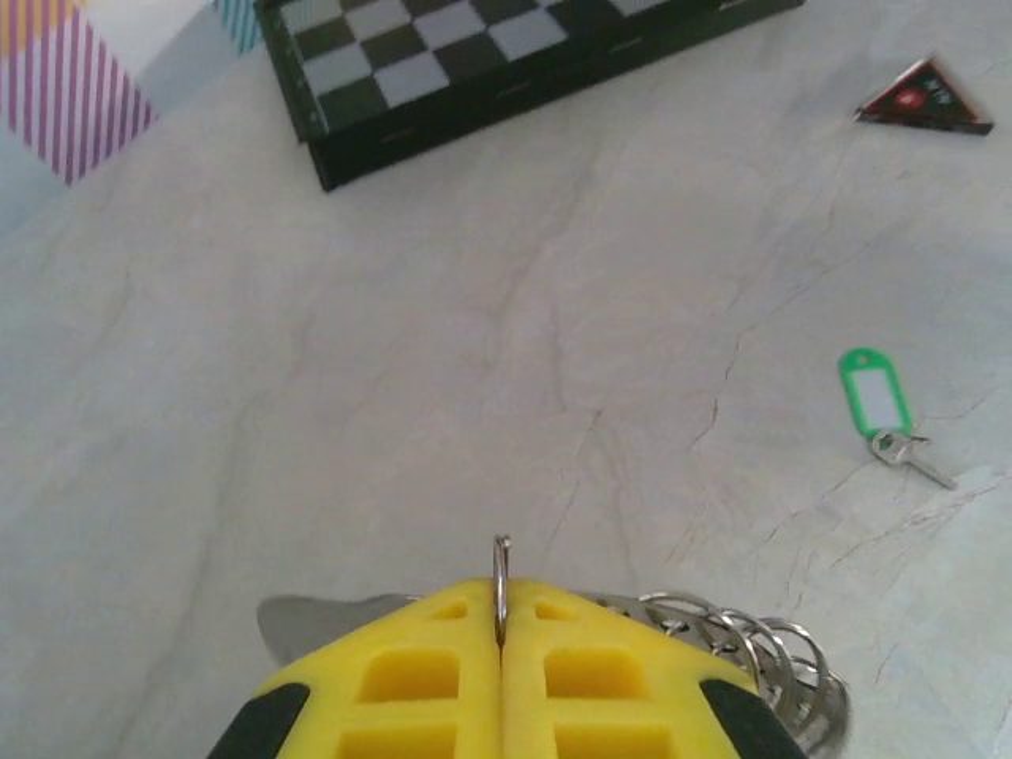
Question: I'm curious how wide the green-tagged key at pixel (873, 396) is. (in inches)
Answer: The green-tagged key at pixel (873, 396) is roughly 0.9 inches across.

Question: how far away is the green-tagged key at pixel (873, 396) from the camera in this shot
(in inches)
Answer: The picture puts the green-tagged key at pixel (873, 396) at a depth of 11.1 inches.

Question: How far is the chequered board at pixel (475, 64) from me, looking through this camera? (in inches)
Answer: From where the picture was taken, the chequered board at pixel (475, 64) is about 15.1 inches away.

